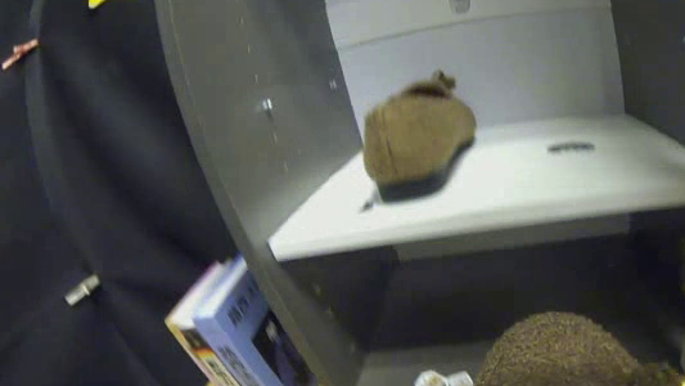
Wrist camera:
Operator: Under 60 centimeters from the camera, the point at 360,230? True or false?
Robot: true
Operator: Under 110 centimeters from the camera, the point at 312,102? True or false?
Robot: true
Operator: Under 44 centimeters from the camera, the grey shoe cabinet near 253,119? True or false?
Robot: true
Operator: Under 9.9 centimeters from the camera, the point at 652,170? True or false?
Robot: false
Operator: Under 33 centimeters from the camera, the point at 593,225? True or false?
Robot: false
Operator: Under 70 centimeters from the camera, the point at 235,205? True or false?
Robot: true
